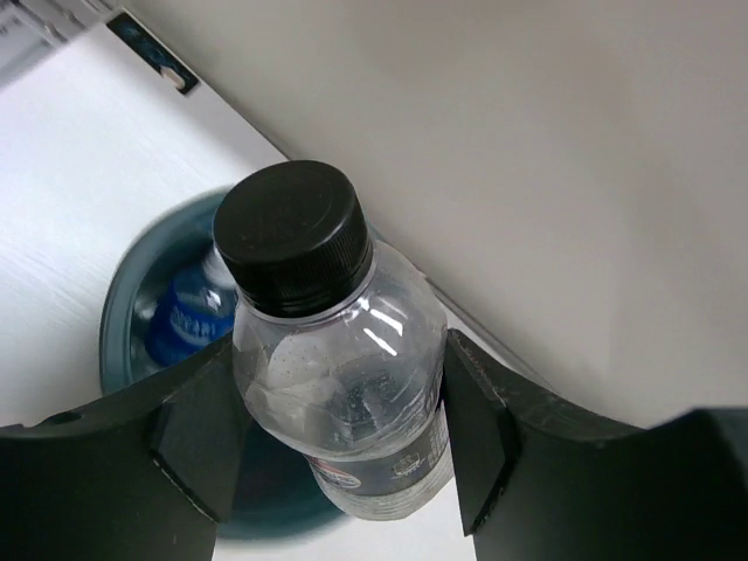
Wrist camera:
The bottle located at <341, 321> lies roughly 5 centimetres from the fingertips.
